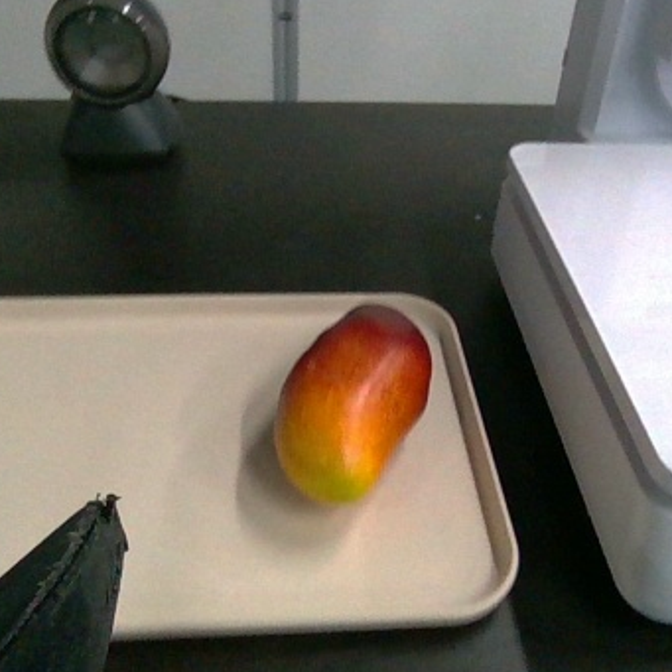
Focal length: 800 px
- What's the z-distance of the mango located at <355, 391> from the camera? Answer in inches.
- Estimated at 14.1 in.
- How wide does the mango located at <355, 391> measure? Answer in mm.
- That'd be about 60 mm.
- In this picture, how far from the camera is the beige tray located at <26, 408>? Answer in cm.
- It's 41.8 cm away.
